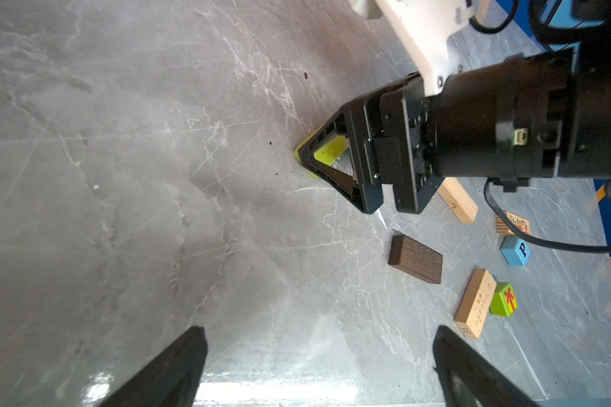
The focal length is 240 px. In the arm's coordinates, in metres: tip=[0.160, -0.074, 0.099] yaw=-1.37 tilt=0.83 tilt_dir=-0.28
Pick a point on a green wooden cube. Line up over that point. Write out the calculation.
Green wooden cube: pixel (503, 299)
Going straight down, the gripper lands at: (260, 308)
Error right in the image ≈ 0.283 m
Error up in the image ≈ -0.009 m, after correcting for the viewing angle (in raw pixels, the point is above the landing spot)
Image right, in the arm's axes = (cos(yaw), sin(yaw)) = (cos(-1.37), sin(-1.37)) = (0.199, -0.980)
Image up, in the arm's axes = (-sin(yaw), cos(yaw)) = (0.980, 0.199)
Move = error right · image right + error up · image up = 0.283 · (0.199, -0.980) + (-0.009) · (0.980, 0.199) = (0.047, -0.279) m
Goal = tip + move = (0.160, -0.074) + (0.047, -0.279) = (0.207, -0.353) m
Distance to move = √(0.047² + (-0.279)²) = 0.283 m
Lined up already (within 0.02 m)? 0.283 ≥ 0.02, so no
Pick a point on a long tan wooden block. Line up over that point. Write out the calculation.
Long tan wooden block: pixel (475, 304)
Going straight down, the gripper lands at: (260, 308)
Error right in the image ≈ 0.235 m
Error up in the image ≈ -0.011 m
Image right, in the arm's axes = (cos(yaw), sin(yaw)) = (cos(-1.37), sin(-1.37)) = (0.199, -0.980)
Image up, in the arm's axes = (-sin(yaw), cos(yaw)) = (0.980, 0.199)
Move = error right · image right + error up · image up = 0.235 · (0.199, -0.980) + (-0.011) · (0.980, 0.199) = (0.036, -0.232) m
Goal = tip + move = (0.160, -0.074) + (0.036, -0.232) = (0.196, -0.306) m
Distance to move = √(0.036² + (-0.232)²) = 0.235 m
Lined up already (within 0.02 m)? 0.235 ≥ 0.02, so no
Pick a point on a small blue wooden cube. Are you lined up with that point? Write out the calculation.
Small blue wooden cube: pixel (514, 250)
Going straight down, the gripper lands at: (260, 308)
Error right in the image ≈ 0.333 m
Error up in the image ≈ 0.048 m
Image right, in the arm's axes = (cos(yaw), sin(yaw)) = (cos(-1.37), sin(-1.37)) = (0.199, -0.980)
Image up, in the arm's axes = (-sin(yaw), cos(yaw)) = (0.980, 0.199)
Move = error right · image right + error up · image up = 0.333 · (0.199, -0.980) + 0.048 · (0.980, 0.199) = (0.113, -0.317) m
Goal = tip + move = (0.160, -0.074) + (0.113, -0.317) = (0.273, -0.391) m
Distance to move = √(0.113² + (-0.317)²) = 0.337 m
Lined up (within 0.02 m)? 0.337 ≥ 0.02, so no
